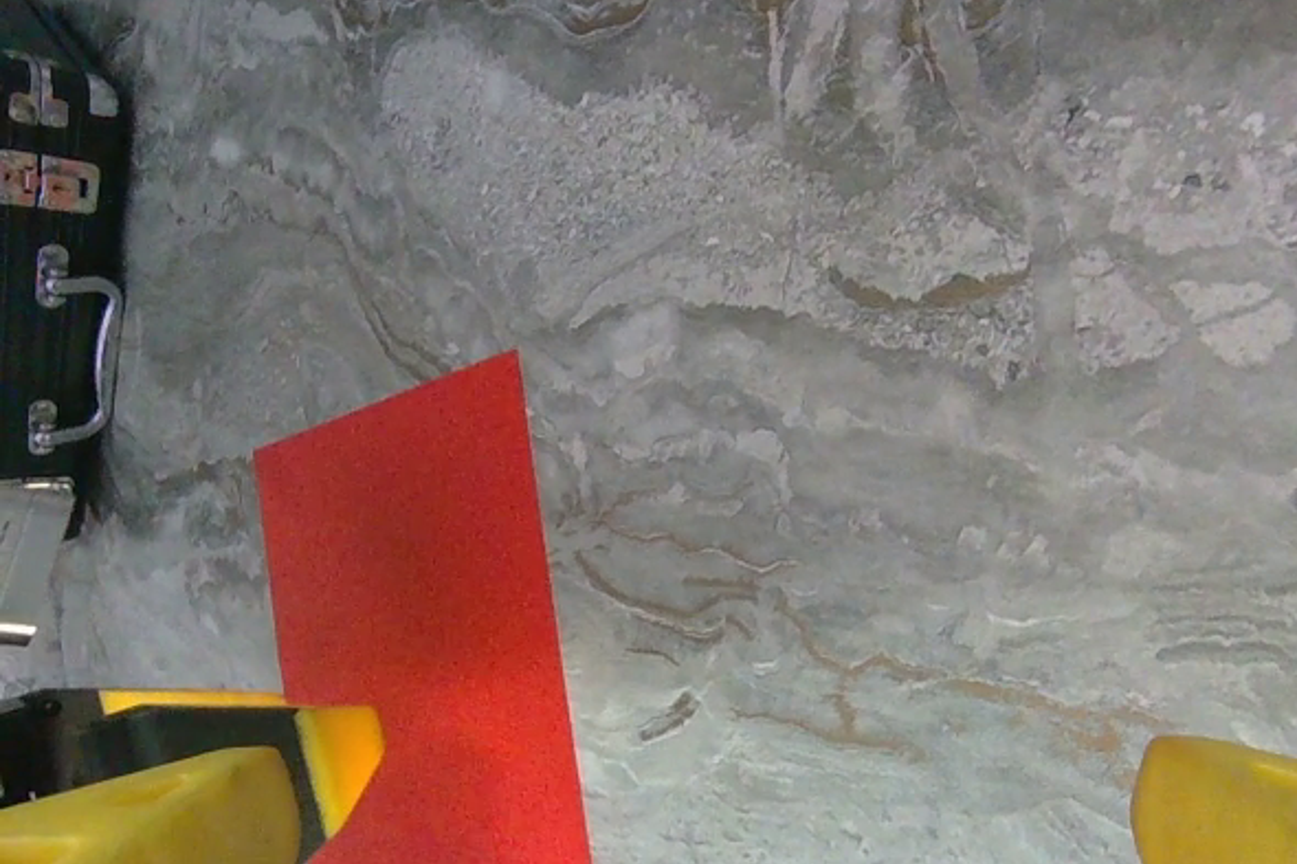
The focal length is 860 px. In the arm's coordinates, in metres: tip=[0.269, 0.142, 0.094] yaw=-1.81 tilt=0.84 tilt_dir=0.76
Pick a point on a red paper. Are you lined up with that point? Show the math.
Red paper: at (403, 524)
Spot straight below the gripper: (1021, 646)
Offset right in the image ≈ -0.212 m
Offset up in the image ≈ 0.011 m
Image right, in the arm's axes = (cos(yaw), sin(yaw)) = (cos(-1.81), sin(-1.81)) = (-0.237, -0.972)
Image up, in the arm's axes = (-sin(yaw), cos(yaw)) = (0.972, -0.237)
Move = offset right · image right + offset up · image up = -0.212 · (-0.237, -0.972) + 0.011 · (0.972, -0.237) = (0.061, 0.203) m
New position = tip + move = (0.269, 0.142) + (0.061, 0.203) = (0.330, 0.345) m
Length of the move = √(0.061² + 0.203²) = 0.212 m
Lined up (within 0.02 m)? 0.212 ≥ 0.02, so no
